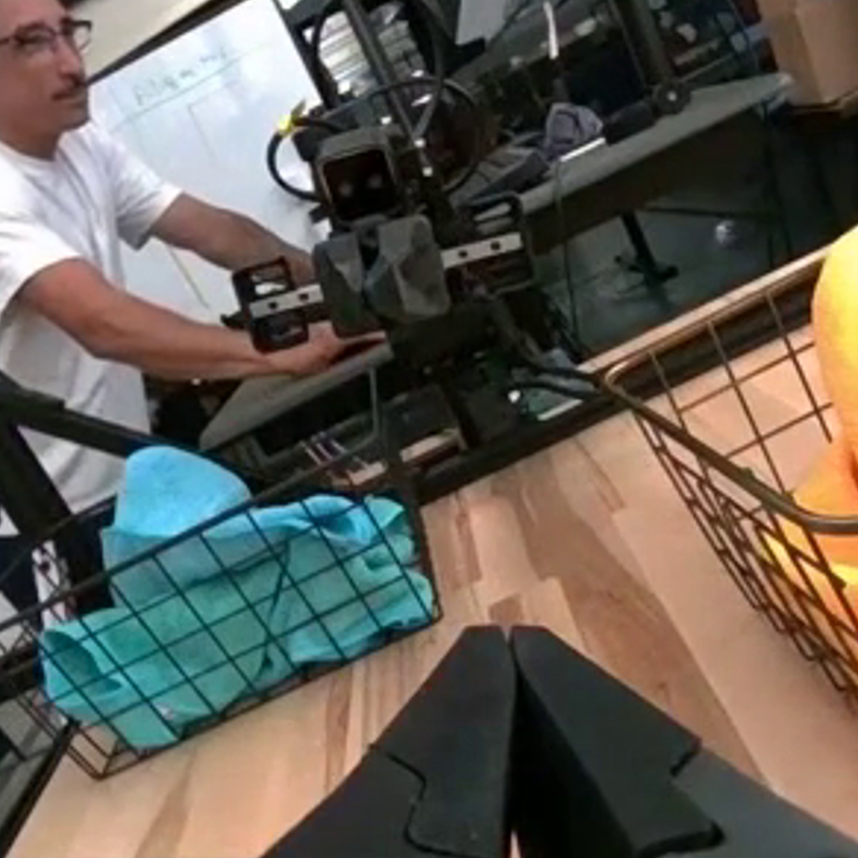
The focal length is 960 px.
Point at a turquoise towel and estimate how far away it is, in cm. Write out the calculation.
Position in the image: (268, 595)
Edge pixels: (43, 649), (374, 496)
Size in the image = √((374 − 43)² + (649 − 496)²) = 365 px
Physical size ≈ 21.4 cm
Distance = focal length × physical size ÷ size in the image = 960 × 21.4 ÷ 365 = 56.3 cm
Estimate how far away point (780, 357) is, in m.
0.70
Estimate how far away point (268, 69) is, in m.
3.40
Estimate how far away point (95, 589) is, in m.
0.59
